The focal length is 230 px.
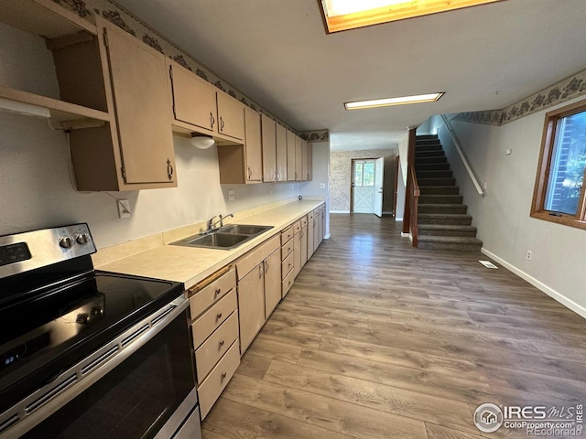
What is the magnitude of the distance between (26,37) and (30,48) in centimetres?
4

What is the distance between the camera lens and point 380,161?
7.68 m

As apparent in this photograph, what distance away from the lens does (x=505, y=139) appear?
3.49 m

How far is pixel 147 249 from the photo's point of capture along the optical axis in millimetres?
1602

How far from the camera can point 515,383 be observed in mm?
1561

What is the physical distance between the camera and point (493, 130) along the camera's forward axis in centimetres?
378

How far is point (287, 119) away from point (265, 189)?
4.50 feet

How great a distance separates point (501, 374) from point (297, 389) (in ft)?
4.68

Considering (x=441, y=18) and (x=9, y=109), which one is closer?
(x=9, y=109)

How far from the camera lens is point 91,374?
712mm

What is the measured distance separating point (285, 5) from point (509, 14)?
1.42 metres

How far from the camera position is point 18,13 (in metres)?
0.92

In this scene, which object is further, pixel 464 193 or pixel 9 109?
pixel 464 193

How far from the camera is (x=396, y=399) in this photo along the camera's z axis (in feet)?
4.82

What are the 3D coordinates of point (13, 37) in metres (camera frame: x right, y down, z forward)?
(-1.20, -0.78, 1.00)

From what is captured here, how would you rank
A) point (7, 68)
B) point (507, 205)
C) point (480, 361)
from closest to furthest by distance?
point (7, 68)
point (480, 361)
point (507, 205)

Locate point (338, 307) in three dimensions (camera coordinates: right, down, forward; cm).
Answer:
(48, 94, 250)

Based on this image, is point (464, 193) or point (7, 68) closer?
point (7, 68)

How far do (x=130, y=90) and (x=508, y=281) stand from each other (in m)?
4.30

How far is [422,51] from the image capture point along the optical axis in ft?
6.22

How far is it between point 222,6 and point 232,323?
6.45 ft

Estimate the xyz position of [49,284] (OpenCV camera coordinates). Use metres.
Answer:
(-1.07, 0.29, 1.03)

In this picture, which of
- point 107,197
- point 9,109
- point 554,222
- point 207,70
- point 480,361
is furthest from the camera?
point 554,222
